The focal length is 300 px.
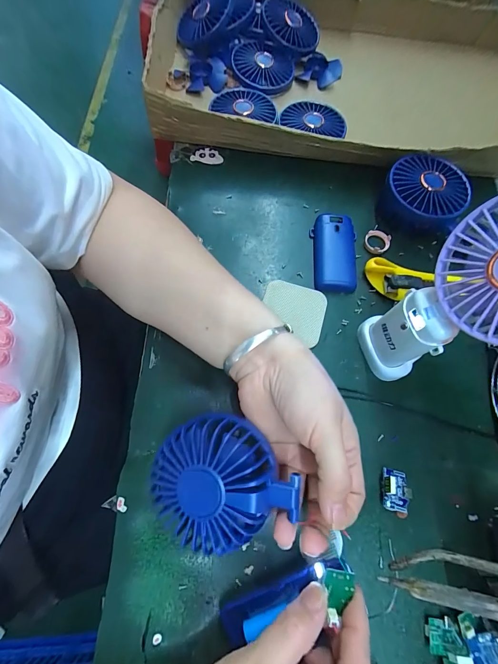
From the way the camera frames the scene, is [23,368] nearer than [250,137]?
Yes

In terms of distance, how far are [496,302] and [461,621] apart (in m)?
0.230

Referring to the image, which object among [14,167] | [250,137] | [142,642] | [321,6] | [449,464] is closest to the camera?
[14,167]

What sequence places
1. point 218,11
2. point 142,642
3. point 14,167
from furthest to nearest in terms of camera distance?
point 218,11 → point 142,642 → point 14,167

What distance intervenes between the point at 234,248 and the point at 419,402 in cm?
24.4

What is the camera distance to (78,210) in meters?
0.233

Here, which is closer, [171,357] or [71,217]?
[71,217]

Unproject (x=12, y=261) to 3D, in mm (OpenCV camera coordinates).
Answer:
(-152, -45, 195)

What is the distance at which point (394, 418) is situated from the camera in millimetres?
284

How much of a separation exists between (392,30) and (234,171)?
1.251ft

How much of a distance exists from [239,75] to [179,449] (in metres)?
0.469

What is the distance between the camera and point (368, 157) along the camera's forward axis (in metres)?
0.360

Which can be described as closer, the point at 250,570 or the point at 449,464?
the point at 250,570

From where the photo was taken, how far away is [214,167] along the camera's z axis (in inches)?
14.99

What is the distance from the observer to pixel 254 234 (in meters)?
0.345

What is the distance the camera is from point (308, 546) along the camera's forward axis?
0.190 meters

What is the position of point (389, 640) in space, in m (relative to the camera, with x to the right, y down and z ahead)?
(0.103, 0.227, 0.224)

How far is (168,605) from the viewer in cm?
22.6

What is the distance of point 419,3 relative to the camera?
0.441m

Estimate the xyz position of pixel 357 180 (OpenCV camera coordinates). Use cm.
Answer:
(13.5, -18.8, 37.8)

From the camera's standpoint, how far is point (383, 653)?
221 millimetres

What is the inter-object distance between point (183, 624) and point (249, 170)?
0.447 m

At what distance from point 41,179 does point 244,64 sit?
365 millimetres
